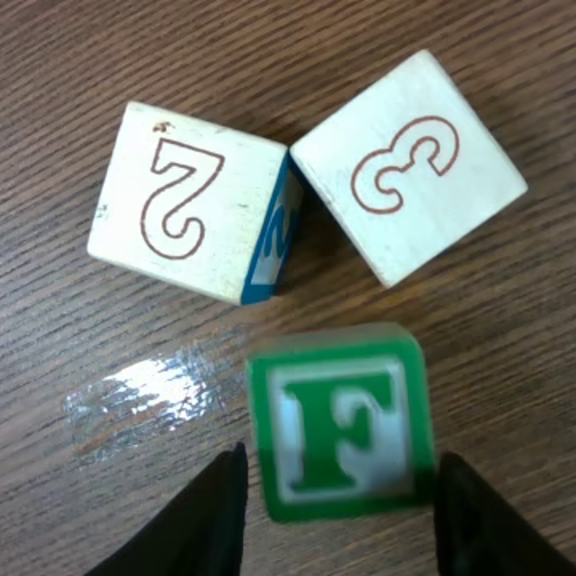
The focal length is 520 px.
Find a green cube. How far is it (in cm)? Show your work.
Position in the image: (340, 408)
Edge pixels: (256, 435), (429, 411)
Size in the image = sqrt((429 - 256)^2 + (435 - 411)^2) = 175 px
True size ≈ 3.0 cm
Depth = focal length * true size / size in the image = 520 * 3.0 / 175 = 8.9 cm
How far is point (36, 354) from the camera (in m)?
0.126
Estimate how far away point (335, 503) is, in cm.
8.9
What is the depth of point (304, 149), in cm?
8.9
